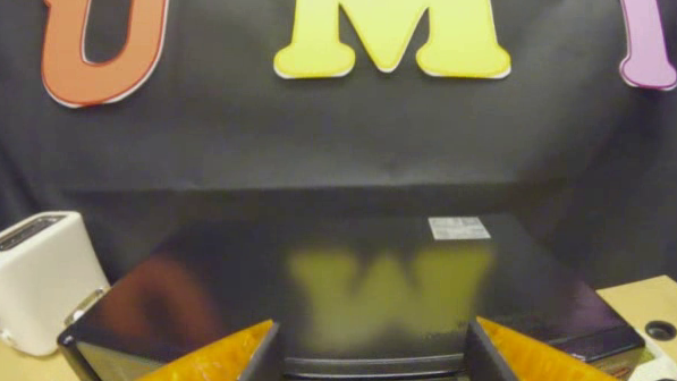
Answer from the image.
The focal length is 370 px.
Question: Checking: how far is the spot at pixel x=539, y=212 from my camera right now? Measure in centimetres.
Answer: 51 centimetres

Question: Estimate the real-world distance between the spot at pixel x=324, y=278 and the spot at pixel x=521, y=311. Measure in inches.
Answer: 5 inches

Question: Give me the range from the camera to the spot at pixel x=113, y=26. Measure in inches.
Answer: 17 inches

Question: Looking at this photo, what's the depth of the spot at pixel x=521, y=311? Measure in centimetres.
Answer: 17 centimetres

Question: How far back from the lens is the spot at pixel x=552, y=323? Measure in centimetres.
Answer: 16 centimetres

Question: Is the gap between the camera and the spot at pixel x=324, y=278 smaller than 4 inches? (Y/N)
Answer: N

